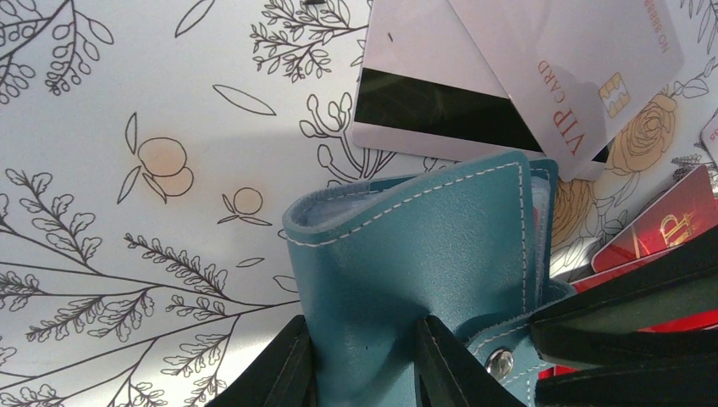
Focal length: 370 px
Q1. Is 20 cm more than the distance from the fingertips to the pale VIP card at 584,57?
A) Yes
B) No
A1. A

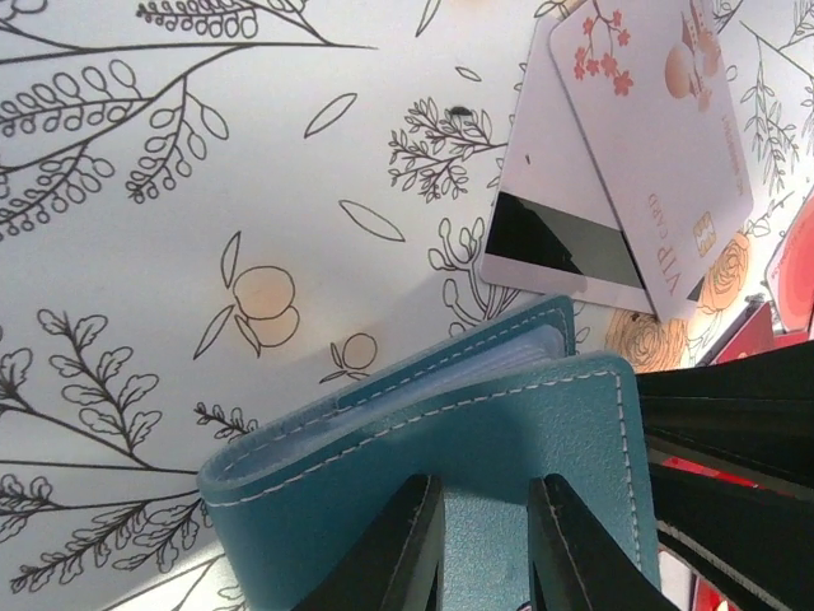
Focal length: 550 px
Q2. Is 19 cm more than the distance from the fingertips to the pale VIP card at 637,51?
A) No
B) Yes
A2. B

